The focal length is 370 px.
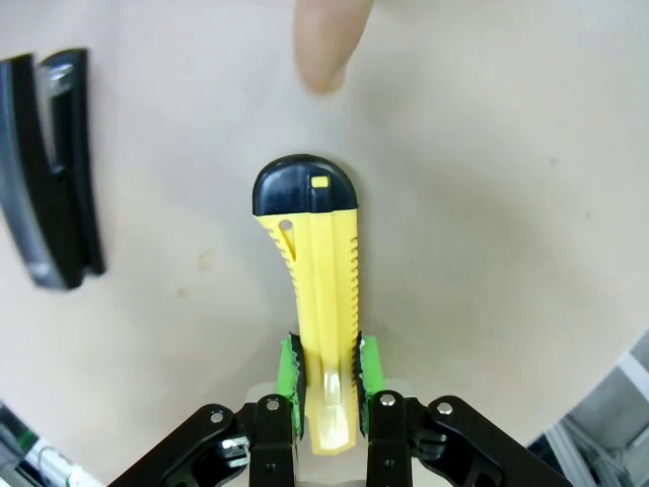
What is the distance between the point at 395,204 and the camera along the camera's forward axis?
0.15 m

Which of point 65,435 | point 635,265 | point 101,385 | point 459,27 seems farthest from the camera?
point 65,435

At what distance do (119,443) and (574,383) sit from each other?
314 millimetres

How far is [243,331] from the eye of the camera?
0.17m

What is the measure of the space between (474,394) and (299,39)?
0.617 ft

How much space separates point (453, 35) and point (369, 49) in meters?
0.03

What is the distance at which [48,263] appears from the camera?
13.5cm

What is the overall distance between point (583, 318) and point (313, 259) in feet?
0.46

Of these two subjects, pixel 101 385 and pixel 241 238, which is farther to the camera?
pixel 101 385

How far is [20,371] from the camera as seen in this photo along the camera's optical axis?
21.6cm

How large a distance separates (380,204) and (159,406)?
180 millimetres

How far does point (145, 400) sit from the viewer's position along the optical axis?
0.20m

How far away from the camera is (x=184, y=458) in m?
0.09

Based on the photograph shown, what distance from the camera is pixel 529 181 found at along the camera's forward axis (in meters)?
0.14

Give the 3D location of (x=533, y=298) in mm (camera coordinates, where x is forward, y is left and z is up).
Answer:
(154, -99, -21)

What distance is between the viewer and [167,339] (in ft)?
0.60

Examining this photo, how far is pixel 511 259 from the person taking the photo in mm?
149

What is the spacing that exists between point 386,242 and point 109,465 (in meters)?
0.29

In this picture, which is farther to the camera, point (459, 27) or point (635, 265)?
point (635, 265)

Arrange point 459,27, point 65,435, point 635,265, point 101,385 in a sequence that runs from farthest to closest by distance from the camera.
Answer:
point 65,435
point 101,385
point 635,265
point 459,27

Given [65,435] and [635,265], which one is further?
[65,435]

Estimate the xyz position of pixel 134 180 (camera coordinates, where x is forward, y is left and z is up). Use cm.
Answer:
(15.4, 8.9, 3.4)

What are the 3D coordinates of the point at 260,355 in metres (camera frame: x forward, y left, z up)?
(0.179, 0.033, -0.051)
